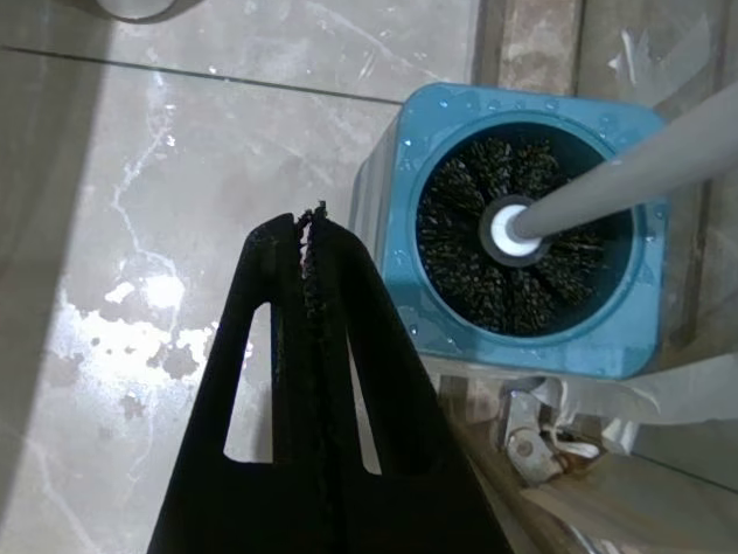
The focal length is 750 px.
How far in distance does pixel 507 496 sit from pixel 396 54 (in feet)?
0.880

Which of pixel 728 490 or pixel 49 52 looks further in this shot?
pixel 49 52

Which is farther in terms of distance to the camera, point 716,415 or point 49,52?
point 49,52

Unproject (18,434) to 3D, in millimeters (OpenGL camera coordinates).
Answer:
(-205, -93, -413)

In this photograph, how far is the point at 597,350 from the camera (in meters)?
0.294

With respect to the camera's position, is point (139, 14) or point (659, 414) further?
point (139, 14)

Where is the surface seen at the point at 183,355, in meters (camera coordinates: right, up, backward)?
(-0.109, -0.047, -0.434)

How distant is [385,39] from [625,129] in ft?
0.705

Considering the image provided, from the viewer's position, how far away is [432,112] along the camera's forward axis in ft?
0.947

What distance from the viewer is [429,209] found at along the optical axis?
0.295 meters

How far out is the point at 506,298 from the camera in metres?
0.299

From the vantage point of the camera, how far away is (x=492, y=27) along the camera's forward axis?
18.20 inches

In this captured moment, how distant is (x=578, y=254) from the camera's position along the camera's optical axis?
0.308 m

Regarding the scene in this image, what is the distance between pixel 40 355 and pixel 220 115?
0.592ft

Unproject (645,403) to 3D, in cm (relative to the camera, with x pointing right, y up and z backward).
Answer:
(10.4, -4.9, -31.4)

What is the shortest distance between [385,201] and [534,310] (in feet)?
0.228

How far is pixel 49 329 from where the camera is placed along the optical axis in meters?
0.420

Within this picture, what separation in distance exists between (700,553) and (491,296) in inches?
4.26

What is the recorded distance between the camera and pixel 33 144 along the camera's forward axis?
1.393 ft

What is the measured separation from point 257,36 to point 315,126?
0.219 feet

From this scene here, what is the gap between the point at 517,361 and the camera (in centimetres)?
28.9
